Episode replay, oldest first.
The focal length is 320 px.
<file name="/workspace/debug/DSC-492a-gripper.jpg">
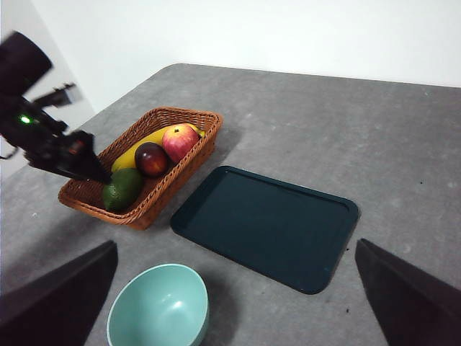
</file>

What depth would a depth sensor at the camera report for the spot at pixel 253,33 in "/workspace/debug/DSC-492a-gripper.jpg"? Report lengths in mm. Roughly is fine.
Roughly 828mm from the viewpoint.
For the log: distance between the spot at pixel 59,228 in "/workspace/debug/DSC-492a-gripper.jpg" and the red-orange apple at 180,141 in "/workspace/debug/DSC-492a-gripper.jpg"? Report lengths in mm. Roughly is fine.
About 267mm apart.
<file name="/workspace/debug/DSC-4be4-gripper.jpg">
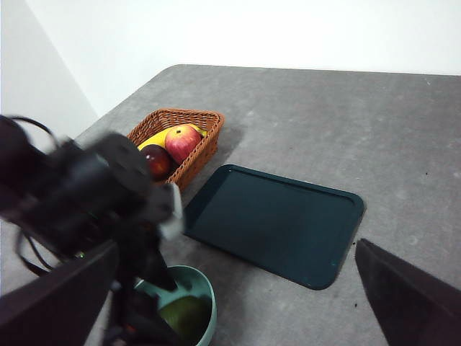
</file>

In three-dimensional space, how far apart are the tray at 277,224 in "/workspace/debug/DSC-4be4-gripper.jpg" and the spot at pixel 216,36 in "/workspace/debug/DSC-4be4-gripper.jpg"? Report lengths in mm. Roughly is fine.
Looks like 614mm.
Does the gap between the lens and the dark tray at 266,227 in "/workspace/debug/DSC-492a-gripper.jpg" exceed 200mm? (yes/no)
yes
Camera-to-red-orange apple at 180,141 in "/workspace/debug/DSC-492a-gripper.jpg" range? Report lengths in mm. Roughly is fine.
Depth: 590mm.
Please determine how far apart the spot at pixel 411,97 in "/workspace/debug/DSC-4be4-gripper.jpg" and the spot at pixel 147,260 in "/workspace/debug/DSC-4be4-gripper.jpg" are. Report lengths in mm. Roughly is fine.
Estimated: 578mm.
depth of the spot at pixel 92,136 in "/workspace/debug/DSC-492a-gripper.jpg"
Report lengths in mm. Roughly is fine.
Its depth is about 498mm.
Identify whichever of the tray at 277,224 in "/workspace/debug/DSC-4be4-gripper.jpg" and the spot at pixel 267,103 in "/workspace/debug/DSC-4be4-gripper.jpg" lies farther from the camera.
The farther one is the spot at pixel 267,103 in "/workspace/debug/DSC-4be4-gripper.jpg".
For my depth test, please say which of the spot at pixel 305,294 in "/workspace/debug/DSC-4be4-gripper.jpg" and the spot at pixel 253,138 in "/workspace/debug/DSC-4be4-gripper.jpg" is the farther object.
Looks like the spot at pixel 253,138 in "/workspace/debug/DSC-4be4-gripper.jpg".
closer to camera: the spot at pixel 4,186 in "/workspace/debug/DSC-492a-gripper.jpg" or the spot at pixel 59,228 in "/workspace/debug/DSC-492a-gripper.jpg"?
The spot at pixel 59,228 in "/workspace/debug/DSC-492a-gripper.jpg", I think.
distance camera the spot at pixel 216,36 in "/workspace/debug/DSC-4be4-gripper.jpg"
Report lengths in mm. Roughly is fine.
890mm or so.
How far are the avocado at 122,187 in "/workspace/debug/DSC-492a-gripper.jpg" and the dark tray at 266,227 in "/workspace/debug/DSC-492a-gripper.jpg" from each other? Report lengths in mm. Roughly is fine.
That's roughly 258mm.
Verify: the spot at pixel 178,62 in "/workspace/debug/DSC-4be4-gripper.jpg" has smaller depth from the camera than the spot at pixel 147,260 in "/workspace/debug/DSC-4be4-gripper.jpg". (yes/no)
no
